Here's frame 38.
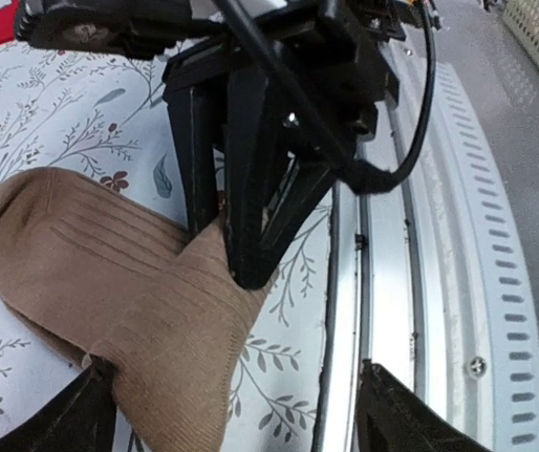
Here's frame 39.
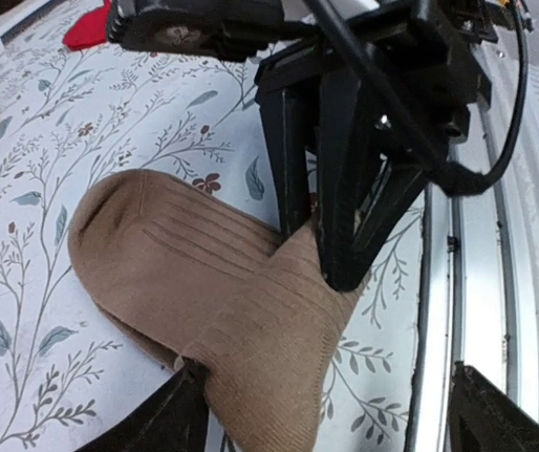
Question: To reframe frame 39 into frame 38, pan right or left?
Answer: right

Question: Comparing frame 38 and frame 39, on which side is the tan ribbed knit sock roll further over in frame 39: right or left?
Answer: right

